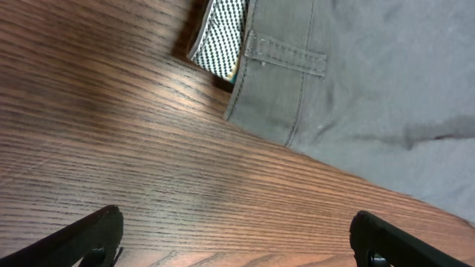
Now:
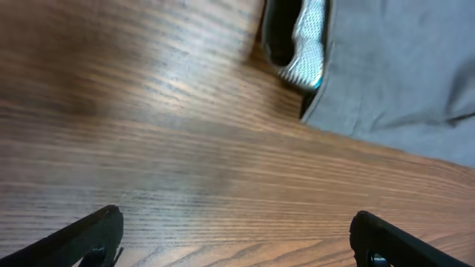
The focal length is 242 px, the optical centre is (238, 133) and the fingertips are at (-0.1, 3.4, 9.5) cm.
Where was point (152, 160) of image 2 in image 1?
[173, 163]
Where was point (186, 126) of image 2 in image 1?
[210, 131]
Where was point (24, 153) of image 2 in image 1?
[53, 149]
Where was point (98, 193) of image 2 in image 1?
[119, 193]
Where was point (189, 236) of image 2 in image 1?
[203, 242]
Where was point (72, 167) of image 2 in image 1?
[97, 166]
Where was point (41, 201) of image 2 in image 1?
[65, 197]
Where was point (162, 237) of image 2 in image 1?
[176, 241]
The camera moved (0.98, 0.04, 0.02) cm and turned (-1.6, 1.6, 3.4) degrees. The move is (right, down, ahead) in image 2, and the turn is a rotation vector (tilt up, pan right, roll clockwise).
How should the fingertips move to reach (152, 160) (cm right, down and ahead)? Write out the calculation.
Same point in image 1: (173, 163)
Lens distortion: small
Corrected for the turn = (173, 163) rotated by (1.6, -1.6, -3.4) degrees = (168, 160)
Shift in x = 168 - 152 = 16 px
Pixels from centre = 168 - 238 = -70 px
Depth = (focal length * move right - pixels from centre * move ahead) / shift = (242 * 0.98 - (-70) * 0.02) / 16 = (237.16 - (-1.4)) / 16 = 238.56 / 16 = 14.9 cm
Right of the camera = (x - centre x) * depth / focal length = (152 - 238) * 14.9 / 242 = -5.3 cm
Down from the camera = (y - centre y) * depth / focal length = (160 - 133) * 14.9 / 242 = 1.7 cm
From the fingertips = (right, down, depth) - fingertips = (-5.3, 1.7, 14.9) - (-0.1, 3.4, 9.5) = (-5.2, -1.7, 5.4) cm
Is that point where the fingertips would close? no
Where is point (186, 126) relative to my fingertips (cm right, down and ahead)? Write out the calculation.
Same point in image 1: (210, 131)
Lens distortion: small
Corrected for the turn = (210, 131) rotated by (1.6, -1.6, -3.4) degrees = (203, 126)
Shift in x = 203 - 186 = 17 px
Pixels from centre = 203 - 238 = -35 px
Depth = (focal length * move right - pixels from centre * move ahead) / shift = (242 * 0.98 - (-35) * 0.02) / 17 = (237.16 - (-0.7)) / 17 = 237.86 / 17 = 14.0 cm
Right of the camera = (x - centre x) * depth / focal length = (186 - 238) * 14.0 / 242 = -3.0 cm
Down from the camera = (y - centre y) * depth / focal length = (126 - 133) * 14.0 / 242 = -0.4 cm
From the fingertips = (right, down, depth) - fingertips = (-3.0, -0.4, 14.0) - (-0.1, 3.4, 9.5) = (-2.9, -3.8, 4.5) cm
Is that point where the fingertips would close? no
